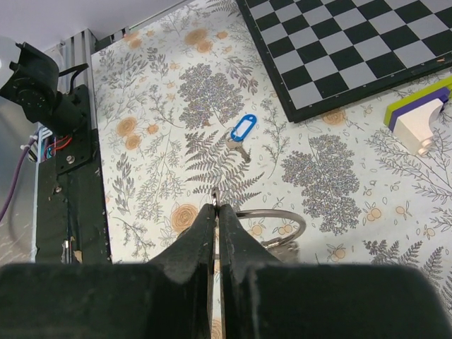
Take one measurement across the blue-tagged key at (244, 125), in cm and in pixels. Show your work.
Physical size ≈ 4.8 cm
Edges: (233, 140), (253, 115)
Size in pixels = √((253 - 233)² + (140 - 115)²) = 32 px
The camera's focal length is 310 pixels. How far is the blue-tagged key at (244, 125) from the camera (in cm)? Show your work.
Distance = focal length · physical size / size in pixels = 310 · 4.8 / 32 = 46.5 cm
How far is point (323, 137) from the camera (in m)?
0.394
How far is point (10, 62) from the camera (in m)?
0.415
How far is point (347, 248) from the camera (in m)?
0.324
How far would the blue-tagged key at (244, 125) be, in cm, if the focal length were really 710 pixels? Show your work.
Distance = focal length · physical size / size in pixels = 710 · 4.8 / 32 = 106.5 cm
